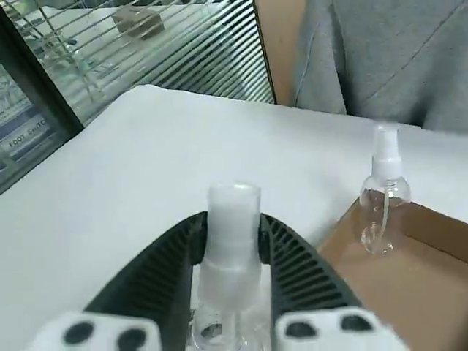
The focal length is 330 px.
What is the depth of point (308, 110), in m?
0.61
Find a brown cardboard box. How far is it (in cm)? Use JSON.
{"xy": [414, 285], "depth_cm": 33.9}
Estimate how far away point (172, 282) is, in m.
0.10
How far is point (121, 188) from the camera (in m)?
0.56
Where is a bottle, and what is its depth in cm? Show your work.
Position in the image: (385, 194)
Endpoints: (363, 184), (409, 195)
Span in pixels = √((409 − 363)² + (195 − 184)²) = 47 px
Physical span ≈ 4.3 cm
Distance from the camera = focal length × physical span / span in pixels = 330 × 4.3 / 47 = 30.2 cm
